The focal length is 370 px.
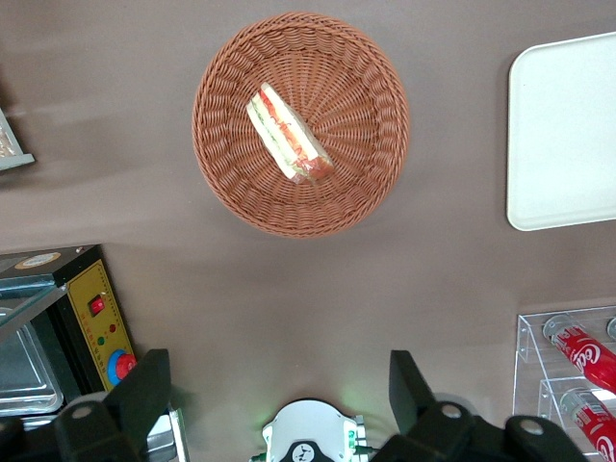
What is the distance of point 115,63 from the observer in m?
0.53

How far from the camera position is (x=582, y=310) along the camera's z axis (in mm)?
639

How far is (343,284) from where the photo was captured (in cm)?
63.8

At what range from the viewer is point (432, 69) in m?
0.52

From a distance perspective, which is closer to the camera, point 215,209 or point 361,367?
point 215,209

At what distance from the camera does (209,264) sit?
0.63 m

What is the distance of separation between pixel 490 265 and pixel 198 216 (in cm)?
48.6

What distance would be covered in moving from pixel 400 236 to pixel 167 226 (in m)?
0.38

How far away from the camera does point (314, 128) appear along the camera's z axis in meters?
0.54

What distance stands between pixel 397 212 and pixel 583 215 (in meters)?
0.29

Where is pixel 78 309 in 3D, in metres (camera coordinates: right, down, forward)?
(-0.351, 0.111, 0.561)

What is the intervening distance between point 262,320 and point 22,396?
379 mm

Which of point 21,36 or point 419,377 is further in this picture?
point 21,36

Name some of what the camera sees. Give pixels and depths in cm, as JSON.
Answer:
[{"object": "sandwich", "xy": [289, 135], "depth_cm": 45.6}, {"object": "yellow panel", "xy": [91, 308], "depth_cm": 59.1}, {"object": "cream tray", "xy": [563, 135], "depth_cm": 54.1}, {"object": "reddish-brown wicker basket", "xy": [365, 87], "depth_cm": 51.5}]

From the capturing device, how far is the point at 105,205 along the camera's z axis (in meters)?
0.60

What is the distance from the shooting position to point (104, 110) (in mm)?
553

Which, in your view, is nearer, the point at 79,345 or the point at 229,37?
the point at 229,37

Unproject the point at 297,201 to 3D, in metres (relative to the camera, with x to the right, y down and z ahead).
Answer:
(-0.020, -0.053, 0.576)
